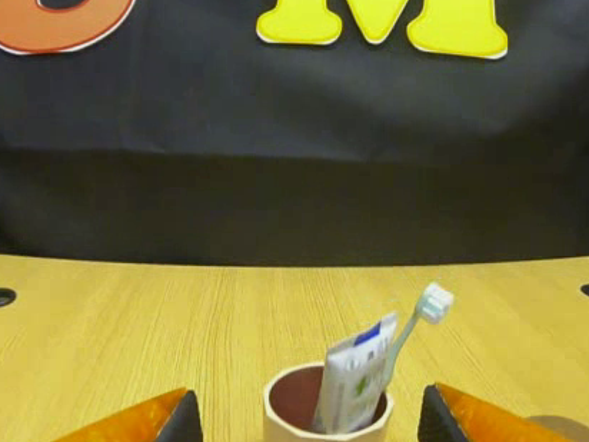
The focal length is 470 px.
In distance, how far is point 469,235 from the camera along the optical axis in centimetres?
64.1

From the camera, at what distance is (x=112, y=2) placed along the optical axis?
50.2cm

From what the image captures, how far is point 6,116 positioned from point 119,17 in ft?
0.714

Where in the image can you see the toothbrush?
[428,308]

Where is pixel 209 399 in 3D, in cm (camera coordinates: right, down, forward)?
(-7.4, 17.3, 35.9)

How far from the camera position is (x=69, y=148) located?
0.548m

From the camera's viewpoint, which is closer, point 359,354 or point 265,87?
point 359,354

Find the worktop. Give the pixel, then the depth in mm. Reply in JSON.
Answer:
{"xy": [95, 342], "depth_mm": 423}

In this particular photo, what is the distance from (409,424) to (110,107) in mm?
524

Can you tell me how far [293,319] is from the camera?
50.4 cm

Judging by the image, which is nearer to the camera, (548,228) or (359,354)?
(359,354)

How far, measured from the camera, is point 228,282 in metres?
0.591

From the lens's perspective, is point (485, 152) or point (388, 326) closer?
point (388, 326)

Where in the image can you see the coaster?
(566,429)

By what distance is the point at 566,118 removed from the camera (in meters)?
0.572

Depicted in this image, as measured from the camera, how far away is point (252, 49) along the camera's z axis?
0.526 meters

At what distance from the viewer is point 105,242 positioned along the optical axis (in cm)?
60.8

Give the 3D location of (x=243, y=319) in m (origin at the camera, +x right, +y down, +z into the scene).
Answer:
(-0.058, 0.126, 0.501)

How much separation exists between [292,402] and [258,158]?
37.8 centimetres

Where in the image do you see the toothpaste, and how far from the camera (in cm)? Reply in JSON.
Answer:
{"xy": [353, 374], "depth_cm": 18.5}

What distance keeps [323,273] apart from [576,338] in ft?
1.145
